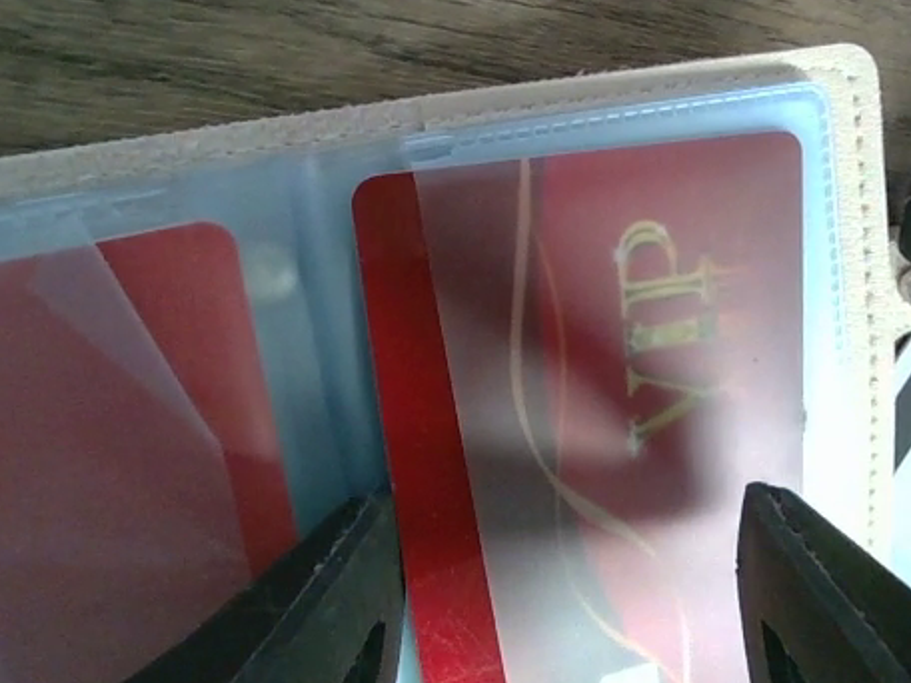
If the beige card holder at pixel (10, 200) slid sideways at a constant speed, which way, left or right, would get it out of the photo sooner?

left

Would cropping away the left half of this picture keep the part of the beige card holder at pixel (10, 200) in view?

no

